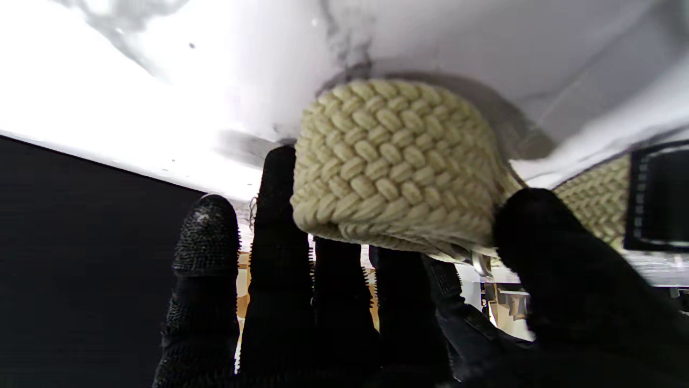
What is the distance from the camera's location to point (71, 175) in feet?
0.447

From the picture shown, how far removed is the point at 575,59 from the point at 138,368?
20.7 cm

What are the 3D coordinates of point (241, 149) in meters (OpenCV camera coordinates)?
(-0.039, -0.020, 0.119)

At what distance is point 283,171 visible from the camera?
94mm

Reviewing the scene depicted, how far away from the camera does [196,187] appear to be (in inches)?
6.88

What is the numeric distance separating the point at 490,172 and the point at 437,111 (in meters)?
0.020

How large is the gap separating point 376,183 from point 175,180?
143 millimetres

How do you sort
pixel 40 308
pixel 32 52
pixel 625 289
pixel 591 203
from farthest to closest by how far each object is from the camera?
pixel 40 308, pixel 591 203, pixel 32 52, pixel 625 289

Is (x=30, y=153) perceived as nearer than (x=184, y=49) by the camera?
No

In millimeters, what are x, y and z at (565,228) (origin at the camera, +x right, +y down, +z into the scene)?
(47, 6, 61)

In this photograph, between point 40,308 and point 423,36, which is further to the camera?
point 40,308

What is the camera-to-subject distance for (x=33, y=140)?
124 mm

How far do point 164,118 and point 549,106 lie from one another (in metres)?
0.118

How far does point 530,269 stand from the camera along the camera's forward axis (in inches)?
2.45

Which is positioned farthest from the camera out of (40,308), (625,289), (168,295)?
(168,295)

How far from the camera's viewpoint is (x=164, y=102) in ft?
0.297

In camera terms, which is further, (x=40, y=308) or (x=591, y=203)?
(x=40, y=308)

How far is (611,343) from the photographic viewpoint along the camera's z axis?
4.8 centimetres

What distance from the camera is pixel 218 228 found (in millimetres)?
94

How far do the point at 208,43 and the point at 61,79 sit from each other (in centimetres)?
5.2

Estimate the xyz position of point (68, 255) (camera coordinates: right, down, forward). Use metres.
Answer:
(-0.123, 0.026, 0.132)

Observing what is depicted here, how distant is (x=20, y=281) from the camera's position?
120mm

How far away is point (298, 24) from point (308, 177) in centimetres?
3.2
